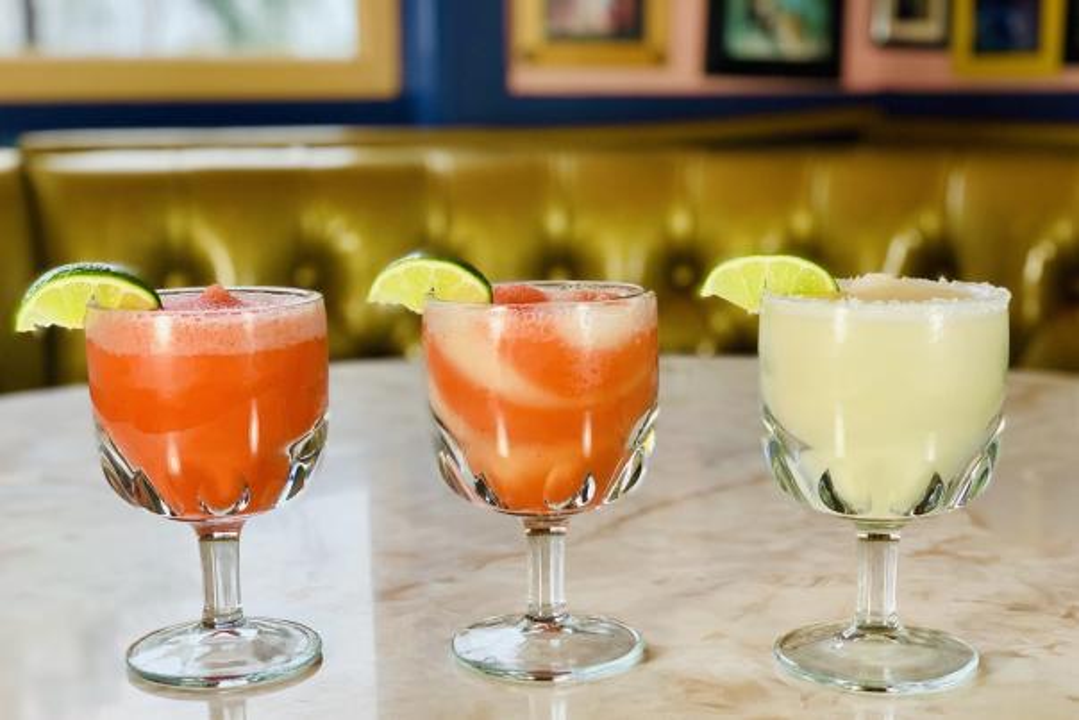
range the glass stem at (547, 570) to the stemmed glass at (881, 451) - 13.9cm
camera depth of the salted rim at (892, 308) - 82.5cm
the stemmed glass at (881, 451) z distance from camera - 83.7cm
